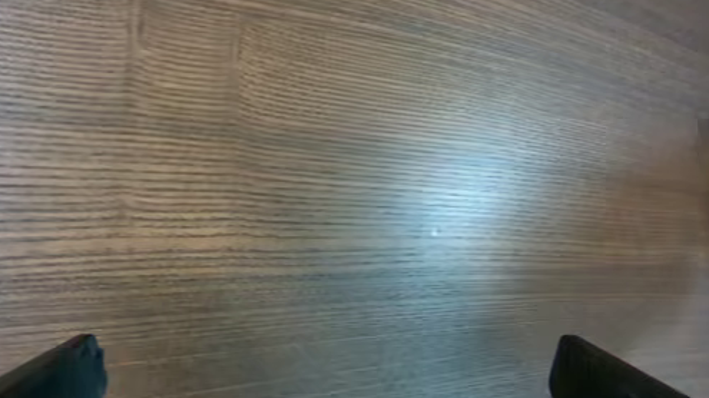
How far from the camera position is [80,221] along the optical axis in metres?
0.155

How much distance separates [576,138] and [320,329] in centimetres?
18.8

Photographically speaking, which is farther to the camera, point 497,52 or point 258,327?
point 497,52

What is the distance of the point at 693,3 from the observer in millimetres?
330

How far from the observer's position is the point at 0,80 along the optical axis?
14.1 cm

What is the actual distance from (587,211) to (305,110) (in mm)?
192

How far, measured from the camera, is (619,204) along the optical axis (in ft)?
0.991

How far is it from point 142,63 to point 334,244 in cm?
10.4

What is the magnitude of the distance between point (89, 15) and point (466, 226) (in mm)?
187

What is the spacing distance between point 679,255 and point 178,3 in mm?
362

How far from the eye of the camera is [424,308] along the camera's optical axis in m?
0.230

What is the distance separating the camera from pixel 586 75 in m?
0.279

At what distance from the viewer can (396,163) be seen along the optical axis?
0.217 metres

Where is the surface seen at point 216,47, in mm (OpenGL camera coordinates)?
(-52, 57, -173)

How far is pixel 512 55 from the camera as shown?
249mm

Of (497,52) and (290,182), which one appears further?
(497,52)

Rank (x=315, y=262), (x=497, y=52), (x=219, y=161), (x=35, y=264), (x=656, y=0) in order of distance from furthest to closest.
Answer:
1. (x=656, y=0)
2. (x=497, y=52)
3. (x=315, y=262)
4. (x=219, y=161)
5. (x=35, y=264)

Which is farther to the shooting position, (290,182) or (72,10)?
(290,182)

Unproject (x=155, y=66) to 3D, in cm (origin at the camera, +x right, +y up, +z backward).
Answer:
(-7.2, 4.8, -16.3)

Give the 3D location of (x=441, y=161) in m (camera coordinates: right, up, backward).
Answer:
(0.042, 0.019, -0.230)

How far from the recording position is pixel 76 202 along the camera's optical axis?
154 millimetres

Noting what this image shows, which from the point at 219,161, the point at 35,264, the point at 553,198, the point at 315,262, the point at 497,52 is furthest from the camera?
the point at 553,198

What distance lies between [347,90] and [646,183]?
0.230m
